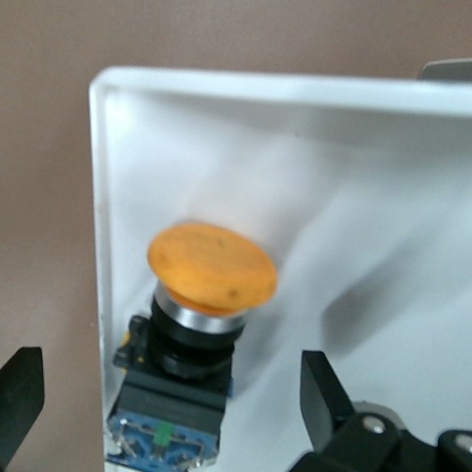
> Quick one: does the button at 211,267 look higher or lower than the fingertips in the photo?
higher
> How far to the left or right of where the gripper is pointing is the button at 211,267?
right by 1.2 centimetres
